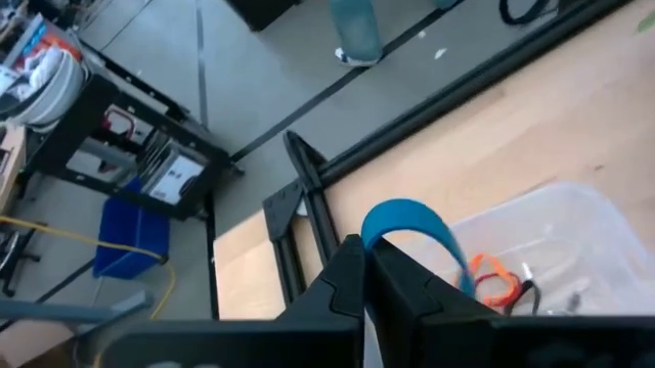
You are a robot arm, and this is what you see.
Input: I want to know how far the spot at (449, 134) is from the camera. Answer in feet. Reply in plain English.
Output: 1.2 feet from the camera.
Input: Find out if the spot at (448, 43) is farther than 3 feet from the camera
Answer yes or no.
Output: yes
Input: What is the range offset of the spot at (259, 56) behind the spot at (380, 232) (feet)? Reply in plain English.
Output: The spot at (259, 56) is farther by 6.8 feet.
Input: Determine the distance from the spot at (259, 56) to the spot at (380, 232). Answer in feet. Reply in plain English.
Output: roughly 7.6 feet
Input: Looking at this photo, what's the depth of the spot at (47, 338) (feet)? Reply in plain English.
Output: Looks like 5.7 feet.
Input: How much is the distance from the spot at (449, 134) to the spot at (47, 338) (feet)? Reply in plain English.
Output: Looks like 7.6 feet.
